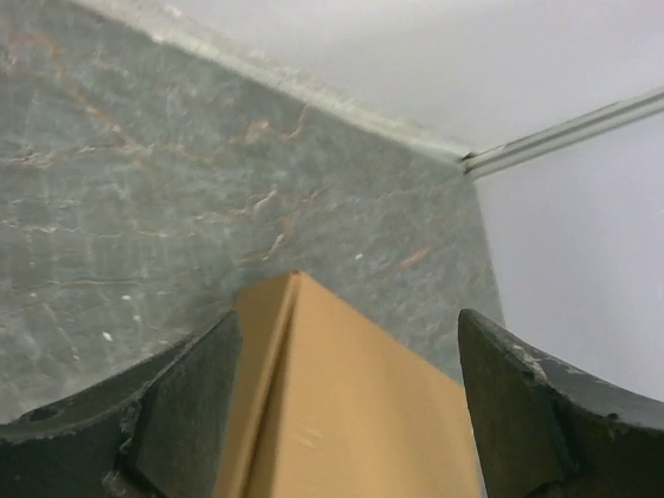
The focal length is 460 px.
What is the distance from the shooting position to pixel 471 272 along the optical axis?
69.5cm

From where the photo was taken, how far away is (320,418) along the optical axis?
28.3 cm

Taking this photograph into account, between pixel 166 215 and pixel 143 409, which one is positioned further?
pixel 166 215

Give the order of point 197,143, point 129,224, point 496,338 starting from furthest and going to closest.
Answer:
point 197,143 > point 129,224 > point 496,338

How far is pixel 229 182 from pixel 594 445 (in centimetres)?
34.5

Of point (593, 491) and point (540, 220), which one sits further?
point (540, 220)

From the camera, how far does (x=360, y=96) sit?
51.3 cm

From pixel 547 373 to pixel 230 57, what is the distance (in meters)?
0.391

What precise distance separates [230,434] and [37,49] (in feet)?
0.846

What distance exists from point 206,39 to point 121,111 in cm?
11.0

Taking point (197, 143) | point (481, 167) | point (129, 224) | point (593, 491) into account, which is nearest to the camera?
point (593, 491)

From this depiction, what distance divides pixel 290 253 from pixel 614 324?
0.549m

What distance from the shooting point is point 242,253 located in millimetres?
368

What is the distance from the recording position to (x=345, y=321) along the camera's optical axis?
344 mm

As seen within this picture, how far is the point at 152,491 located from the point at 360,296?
0.394 m

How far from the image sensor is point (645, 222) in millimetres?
662

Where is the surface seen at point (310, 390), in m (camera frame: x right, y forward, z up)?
(-0.013, 0.285, -0.088)

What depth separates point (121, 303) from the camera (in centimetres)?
28.7

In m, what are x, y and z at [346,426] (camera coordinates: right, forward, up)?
(0.009, 0.300, -0.117)

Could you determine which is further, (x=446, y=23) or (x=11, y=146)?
(x=446, y=23)

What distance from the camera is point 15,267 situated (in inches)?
9.82

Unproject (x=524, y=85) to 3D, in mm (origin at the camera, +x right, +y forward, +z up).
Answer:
(241, 570, 204)

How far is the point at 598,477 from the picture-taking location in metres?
0.060
